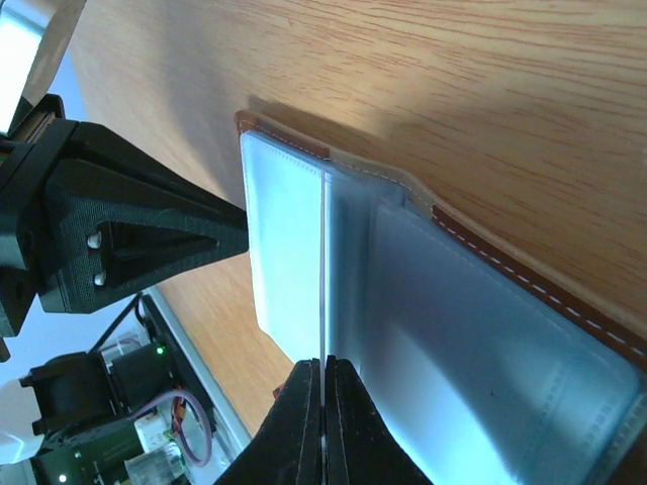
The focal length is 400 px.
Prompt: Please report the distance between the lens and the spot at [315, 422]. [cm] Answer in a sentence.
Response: The spot at [315, 422] has a depth from the camera of 6.8 centimeters.

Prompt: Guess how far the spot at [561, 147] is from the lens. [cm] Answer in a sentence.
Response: From the lens, the spot at [561, 147] is about 7.0 centimeters away.

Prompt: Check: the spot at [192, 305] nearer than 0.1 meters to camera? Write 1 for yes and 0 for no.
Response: 0

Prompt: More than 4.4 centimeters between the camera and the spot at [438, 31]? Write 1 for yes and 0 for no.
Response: 1

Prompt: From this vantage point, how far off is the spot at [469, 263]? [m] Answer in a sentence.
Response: The spot at [469, 263] appears at a camera distance of 0.087 meters.

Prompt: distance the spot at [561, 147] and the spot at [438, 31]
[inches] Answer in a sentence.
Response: The segment joining the spot at [561, 147] and the spot at [438, 31] has a length of 1.4 inches.

